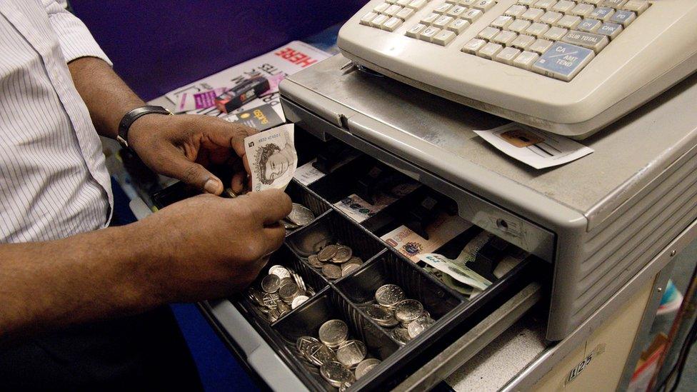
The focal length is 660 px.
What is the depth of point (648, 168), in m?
0.456
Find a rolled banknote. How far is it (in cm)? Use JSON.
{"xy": [455, 270], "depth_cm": 52.0}
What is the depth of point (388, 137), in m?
0.536
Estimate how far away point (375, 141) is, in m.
0.550
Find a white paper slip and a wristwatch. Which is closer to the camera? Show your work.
White paper slip: at (534, 146), depth ≈ 49.0 cm
Wristwatch: at (134, 117), depth ≈ 67.5 cm
Comparison: 49.0 < 67.5
Closer: white paper slip
